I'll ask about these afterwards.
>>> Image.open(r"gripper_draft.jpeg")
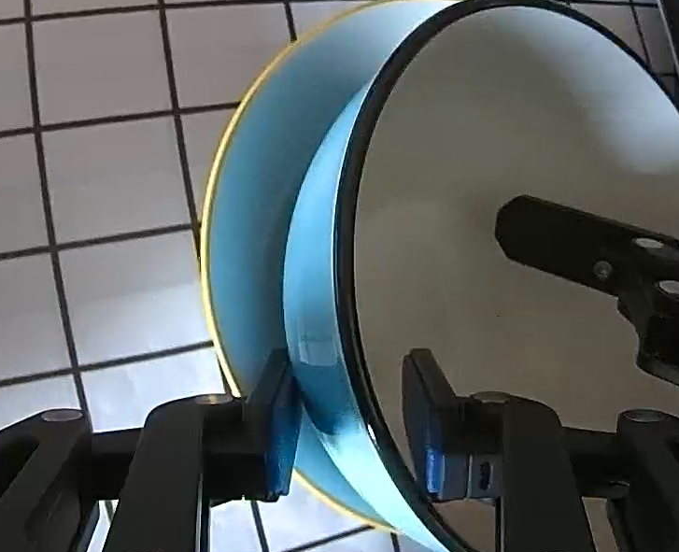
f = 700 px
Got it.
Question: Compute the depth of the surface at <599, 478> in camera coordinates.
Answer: 90 millimetres

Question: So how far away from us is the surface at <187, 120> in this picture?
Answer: 228 millimetres

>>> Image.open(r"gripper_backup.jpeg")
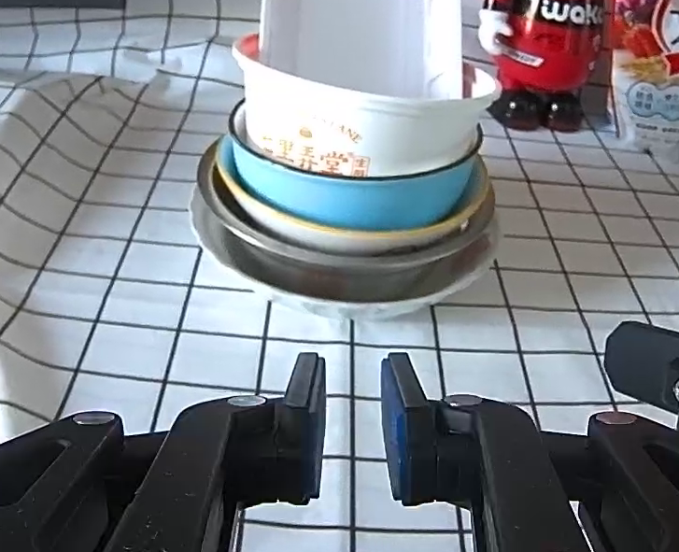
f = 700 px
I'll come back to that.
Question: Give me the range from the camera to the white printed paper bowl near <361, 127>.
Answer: 313 millimetres

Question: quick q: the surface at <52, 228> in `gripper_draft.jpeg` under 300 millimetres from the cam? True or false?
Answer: true

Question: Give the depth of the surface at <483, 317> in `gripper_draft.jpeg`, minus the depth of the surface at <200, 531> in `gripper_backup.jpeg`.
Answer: 111 millimetres

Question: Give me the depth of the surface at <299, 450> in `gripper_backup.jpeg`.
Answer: 105 millimetres

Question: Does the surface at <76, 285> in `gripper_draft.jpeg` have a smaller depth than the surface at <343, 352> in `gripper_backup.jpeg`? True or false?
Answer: true

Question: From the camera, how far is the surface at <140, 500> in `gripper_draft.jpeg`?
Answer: 75 millimetres

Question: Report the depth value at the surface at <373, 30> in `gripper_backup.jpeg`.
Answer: 398 millimetres

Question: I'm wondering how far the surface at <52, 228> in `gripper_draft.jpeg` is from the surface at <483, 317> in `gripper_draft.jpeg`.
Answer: 134 millimetres

